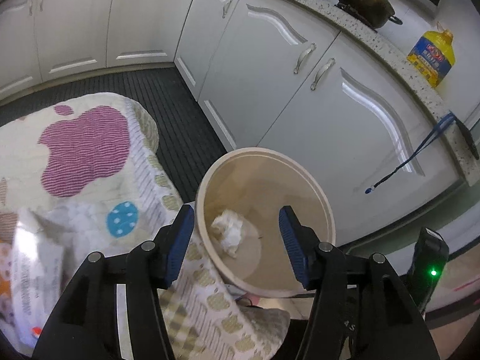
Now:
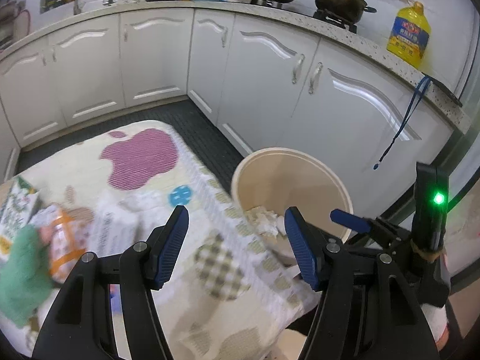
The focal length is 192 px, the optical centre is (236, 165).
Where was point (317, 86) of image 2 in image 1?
[323, 83]
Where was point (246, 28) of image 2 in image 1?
[255, 2]
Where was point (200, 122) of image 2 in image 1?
[181, 93]
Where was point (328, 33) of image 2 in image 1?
[352, 29]
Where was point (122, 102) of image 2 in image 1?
[103, 61]
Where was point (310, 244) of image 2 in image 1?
on the gripper
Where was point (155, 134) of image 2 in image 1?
[108, 115]
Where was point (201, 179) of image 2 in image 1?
[155, 195]
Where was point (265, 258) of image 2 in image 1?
[229, 316]
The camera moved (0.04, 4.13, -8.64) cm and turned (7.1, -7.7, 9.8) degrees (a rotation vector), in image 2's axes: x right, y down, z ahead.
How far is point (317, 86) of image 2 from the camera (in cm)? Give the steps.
Match in image 1: (323, 83)
Lens distortion: too large to triangulate
Depth ≈ 50.4 cm
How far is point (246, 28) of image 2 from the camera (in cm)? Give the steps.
Match in image 1: (255, 2)
Lens distortion: too large to triangulate
Depth ≈ 63.8 cm
